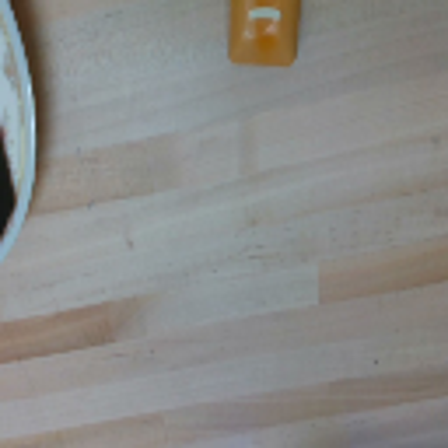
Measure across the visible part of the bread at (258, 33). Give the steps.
Real size ≈ 4.4 cm
Endpoints: (229, 33), (295, 33)
Size in the image = 295 - 229 = 66 px
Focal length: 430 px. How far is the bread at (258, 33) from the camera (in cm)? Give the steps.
Distance from the camera = focal length * real size / size in the image = 430 * 4.4 / 66 = 28.7 cm
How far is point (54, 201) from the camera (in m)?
0.343
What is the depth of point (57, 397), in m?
0.410
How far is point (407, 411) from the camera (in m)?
0.421
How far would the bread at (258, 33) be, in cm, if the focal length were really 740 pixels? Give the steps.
Distance from the camera = focal length * real size / size in the image = 740 * 4.4 / 66 = 49.3 cm
